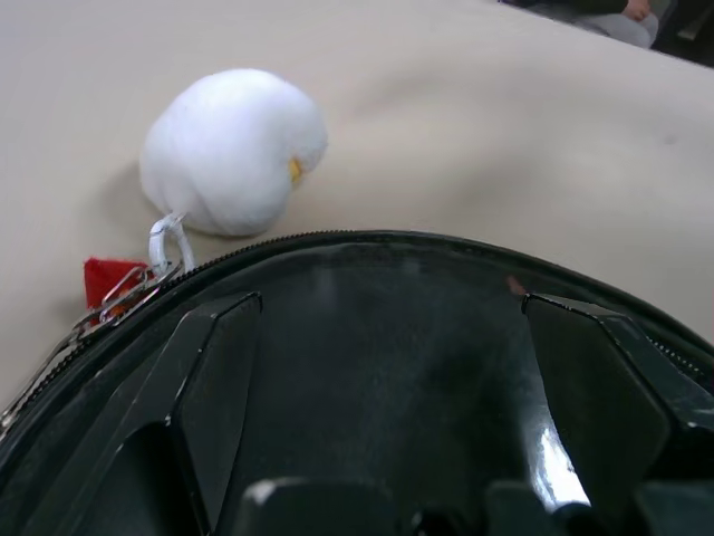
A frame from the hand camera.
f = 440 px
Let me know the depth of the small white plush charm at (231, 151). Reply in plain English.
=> The small white plush charm at (231, 151) sits about 13.6 cm away.
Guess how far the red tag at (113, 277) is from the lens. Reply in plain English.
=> It's roughly 12.0 cm from the lens.
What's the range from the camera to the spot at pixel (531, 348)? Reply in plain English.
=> It's roughly 11.6 cm from the lens.
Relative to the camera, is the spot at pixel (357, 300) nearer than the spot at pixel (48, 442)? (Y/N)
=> N.
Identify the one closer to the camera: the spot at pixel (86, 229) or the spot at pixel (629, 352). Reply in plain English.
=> It looks like the spot at pixel (629, 352) is nearer.
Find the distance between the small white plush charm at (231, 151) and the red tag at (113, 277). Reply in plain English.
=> Around 5.1 cm, point to point.
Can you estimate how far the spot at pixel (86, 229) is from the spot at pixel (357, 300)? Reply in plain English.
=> I get 9.1 cm.
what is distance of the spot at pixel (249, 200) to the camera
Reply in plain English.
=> It's roughly 14.3 cm from the lens.
